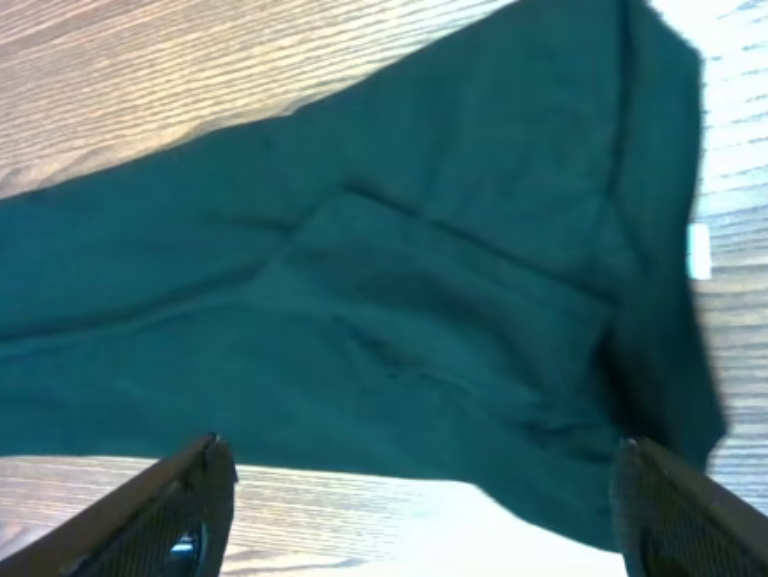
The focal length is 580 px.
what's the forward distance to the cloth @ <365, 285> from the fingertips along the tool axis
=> about 0.206 meters
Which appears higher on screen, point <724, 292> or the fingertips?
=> point <724, 292>
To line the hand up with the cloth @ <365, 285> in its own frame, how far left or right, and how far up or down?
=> 0.032 meters to the left and 0.073 meters down
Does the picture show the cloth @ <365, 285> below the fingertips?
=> no
